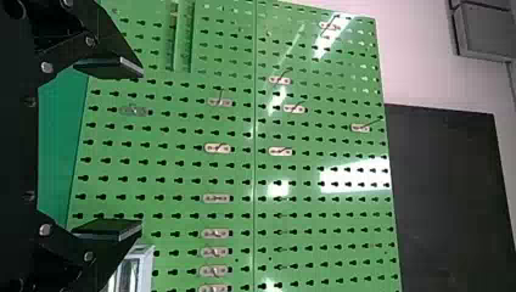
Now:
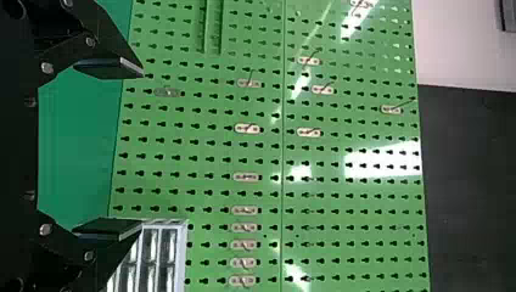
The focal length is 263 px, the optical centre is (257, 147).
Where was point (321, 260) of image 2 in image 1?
[295, 283]
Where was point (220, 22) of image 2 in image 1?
[191, 40]
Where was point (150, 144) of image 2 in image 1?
[113, 165]
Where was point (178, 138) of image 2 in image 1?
[144, 158]
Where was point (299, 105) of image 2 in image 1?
[271, 124]
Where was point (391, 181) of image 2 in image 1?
[362, 199]
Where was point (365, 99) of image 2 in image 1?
[335, 118]
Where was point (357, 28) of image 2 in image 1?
[326, 49]
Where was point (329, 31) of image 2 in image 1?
[299, 51]
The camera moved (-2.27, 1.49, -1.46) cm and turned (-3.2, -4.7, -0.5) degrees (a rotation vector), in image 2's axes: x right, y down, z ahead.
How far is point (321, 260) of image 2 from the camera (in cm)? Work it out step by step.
Match in image 1: (295, 283)
Lens distortion: small
Without the rotation = (295, 283) rotated by (3.2, 4.7, 0.5) degrees = (315, 267)
Shift in y = 267 - 260 = 7 px, too small to triangulate
Depth by eye ≈ 81.5 cm
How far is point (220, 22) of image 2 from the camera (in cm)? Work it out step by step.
Match in image 1: (191, 40)
Lens distortion: small
Without the rotation = (191, 40) rotated by (3.2, 4.7, 0.5) degrees = (213, 24)
Shift in x = 213 - 220 = -7 px, too small to triangulate
Depth by eye ≈ 86.3 cm
